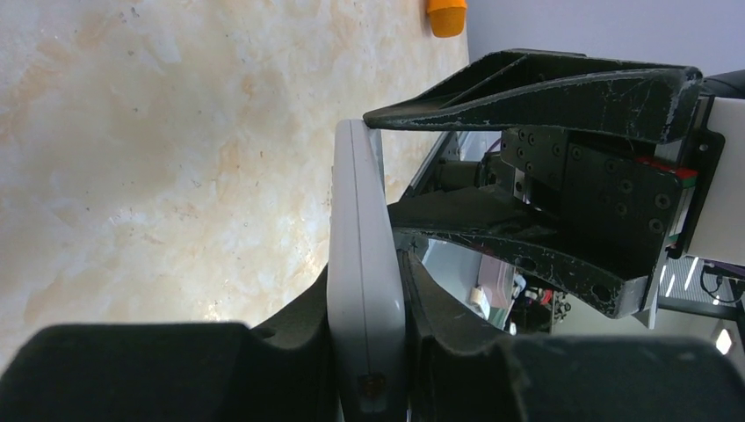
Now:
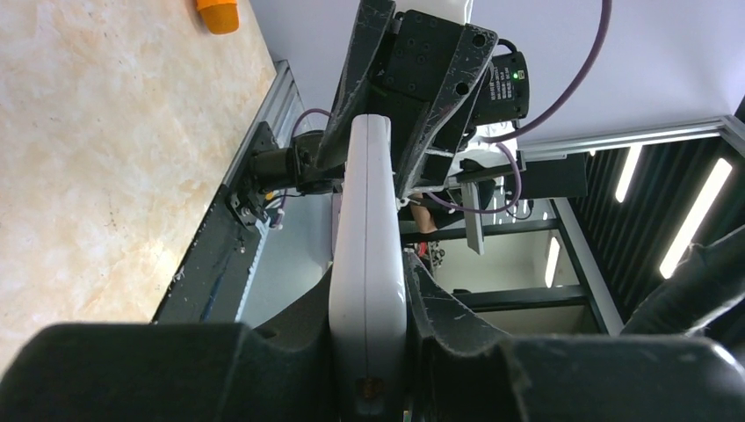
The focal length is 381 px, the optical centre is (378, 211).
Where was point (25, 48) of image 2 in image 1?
[308, 27]
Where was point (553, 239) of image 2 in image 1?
[724, 332]
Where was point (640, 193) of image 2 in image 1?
out of view
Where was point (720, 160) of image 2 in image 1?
out of view
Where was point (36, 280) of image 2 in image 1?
[267, 242]
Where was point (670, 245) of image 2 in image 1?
out of view
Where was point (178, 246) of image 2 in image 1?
hidden
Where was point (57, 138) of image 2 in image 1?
[309, 112]
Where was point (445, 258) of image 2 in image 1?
[572, 314]
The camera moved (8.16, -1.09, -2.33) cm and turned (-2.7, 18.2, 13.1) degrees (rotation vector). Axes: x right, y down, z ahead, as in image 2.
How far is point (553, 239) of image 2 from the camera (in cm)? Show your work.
Same point in image 1: (724, 332)
Lens distortion: small
Corrected for the turn = (724, 332) rotated by (2.7, -18.2, -13.1) degrees = (559, 238)
Shift in x = 559 − 553 = 6 px, too small to triangulate
Depth ≈ 489.2 cm
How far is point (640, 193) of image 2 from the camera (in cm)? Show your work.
Same point in image 1: out of view, so can't triangulate
Depth ≈ 358.0 cm
